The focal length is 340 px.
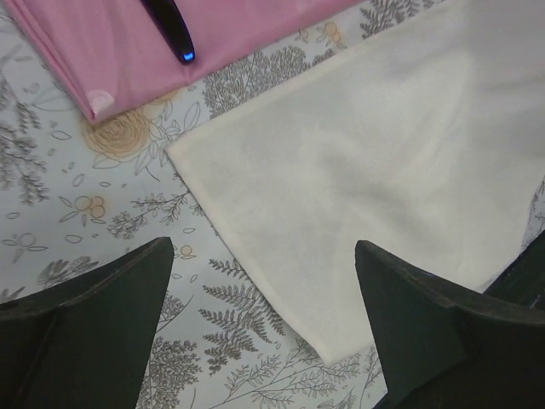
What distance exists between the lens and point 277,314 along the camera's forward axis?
27.0 centimetres

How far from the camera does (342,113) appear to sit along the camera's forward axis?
273 millimetres

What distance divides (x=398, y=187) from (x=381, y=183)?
0.055 ft

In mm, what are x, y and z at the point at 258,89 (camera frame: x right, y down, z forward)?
(-5, -86, 243)

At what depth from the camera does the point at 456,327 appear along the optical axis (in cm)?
7.2

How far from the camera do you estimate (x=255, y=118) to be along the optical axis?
0.801ft

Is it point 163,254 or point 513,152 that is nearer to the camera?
point 163,254

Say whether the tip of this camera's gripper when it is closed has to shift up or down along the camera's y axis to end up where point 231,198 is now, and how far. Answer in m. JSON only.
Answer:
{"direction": "up", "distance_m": 0.025}

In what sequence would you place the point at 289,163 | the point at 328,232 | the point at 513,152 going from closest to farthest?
the point at 289,163 < the point at 328,232 < the point at 513,152

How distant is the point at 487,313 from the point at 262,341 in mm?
219

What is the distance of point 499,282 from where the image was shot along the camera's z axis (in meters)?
0.39

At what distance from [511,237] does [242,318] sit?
31.5 cm

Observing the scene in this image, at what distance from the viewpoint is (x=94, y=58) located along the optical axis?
18.4 centimetres

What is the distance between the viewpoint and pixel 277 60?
246 mm

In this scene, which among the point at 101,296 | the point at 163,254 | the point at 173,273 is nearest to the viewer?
the point at 101,296

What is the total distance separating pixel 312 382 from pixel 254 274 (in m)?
0.12

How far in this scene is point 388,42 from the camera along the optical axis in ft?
0.91

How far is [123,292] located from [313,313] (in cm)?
21.1

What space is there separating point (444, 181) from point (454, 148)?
3.1 centimetres

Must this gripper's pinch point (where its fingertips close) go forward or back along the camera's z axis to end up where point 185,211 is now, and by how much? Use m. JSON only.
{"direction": "forward", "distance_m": 0.082}

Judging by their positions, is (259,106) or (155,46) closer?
(155,46)

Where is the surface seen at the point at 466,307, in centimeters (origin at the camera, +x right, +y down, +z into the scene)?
(4.6, 2.3, 7.6)

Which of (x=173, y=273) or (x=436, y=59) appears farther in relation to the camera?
(x=436, y=59)

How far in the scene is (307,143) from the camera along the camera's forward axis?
26.3 cm

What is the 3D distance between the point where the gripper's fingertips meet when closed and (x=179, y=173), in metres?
0.10

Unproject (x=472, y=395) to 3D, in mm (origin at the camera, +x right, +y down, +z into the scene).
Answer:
(44, 40, 70)

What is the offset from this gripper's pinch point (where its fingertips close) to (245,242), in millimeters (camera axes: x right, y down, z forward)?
(-14, 8, 102)
